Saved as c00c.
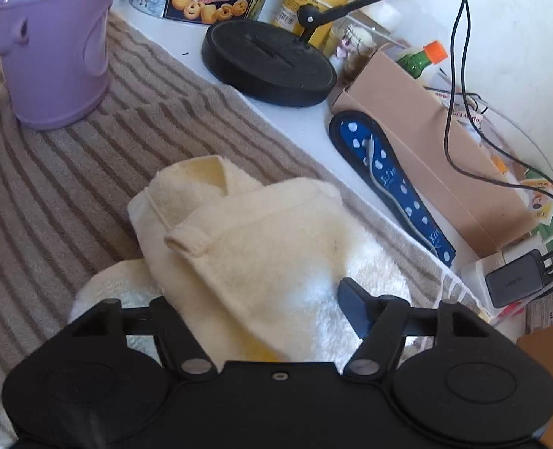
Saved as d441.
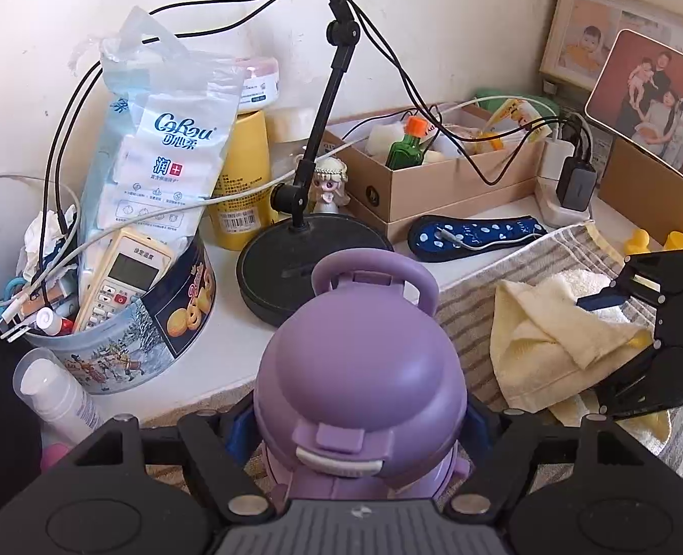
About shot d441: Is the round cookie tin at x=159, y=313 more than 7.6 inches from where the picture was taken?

yes

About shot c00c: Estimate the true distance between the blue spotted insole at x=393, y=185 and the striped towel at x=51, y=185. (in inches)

12

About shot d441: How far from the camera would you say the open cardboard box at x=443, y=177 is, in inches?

16

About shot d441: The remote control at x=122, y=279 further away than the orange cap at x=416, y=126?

no

